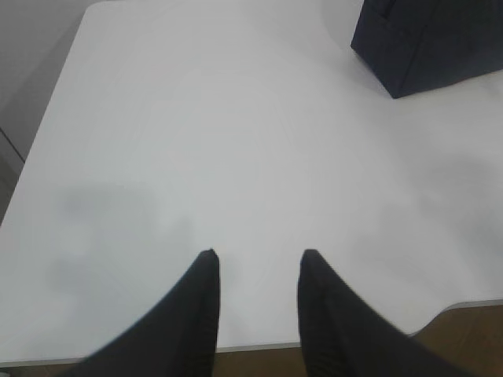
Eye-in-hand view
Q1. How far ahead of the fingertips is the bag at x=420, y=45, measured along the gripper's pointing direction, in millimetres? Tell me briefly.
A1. Approximately 387 millimetres.

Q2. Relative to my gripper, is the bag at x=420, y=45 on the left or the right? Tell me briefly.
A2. Right!

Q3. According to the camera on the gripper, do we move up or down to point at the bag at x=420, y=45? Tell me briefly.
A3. Up, in its own frame.

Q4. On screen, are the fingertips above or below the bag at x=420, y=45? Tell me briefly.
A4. The fingertips appear below the bag at x=420, y=45 in the image.

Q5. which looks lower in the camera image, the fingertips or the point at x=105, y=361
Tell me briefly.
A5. The point at x=105, y=361 is lower in the camera image.

